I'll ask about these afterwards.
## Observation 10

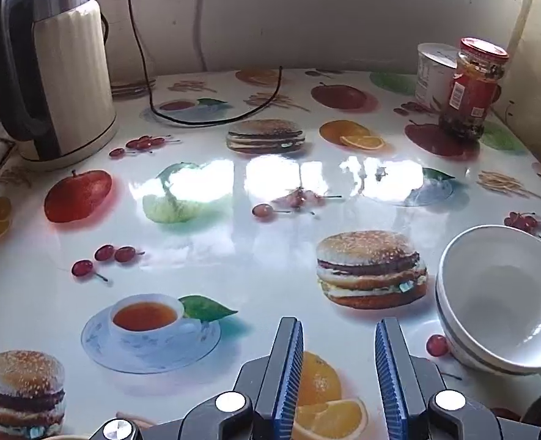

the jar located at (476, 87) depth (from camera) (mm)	391
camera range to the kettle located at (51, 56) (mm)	322
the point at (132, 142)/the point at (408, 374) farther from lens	point at (132, 142)
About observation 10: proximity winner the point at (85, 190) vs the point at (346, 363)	point at (346, 363)
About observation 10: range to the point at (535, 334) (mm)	206
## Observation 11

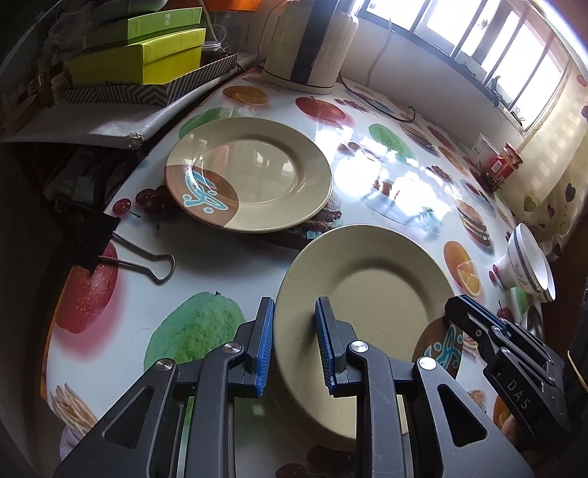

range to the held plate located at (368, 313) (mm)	137
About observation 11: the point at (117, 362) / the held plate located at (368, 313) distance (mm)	170
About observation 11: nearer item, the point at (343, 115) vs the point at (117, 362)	point at (117, 362)
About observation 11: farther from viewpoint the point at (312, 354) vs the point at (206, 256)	point at (206, 256)
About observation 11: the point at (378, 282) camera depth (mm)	148
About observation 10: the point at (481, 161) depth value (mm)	420
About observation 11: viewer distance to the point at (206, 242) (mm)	157
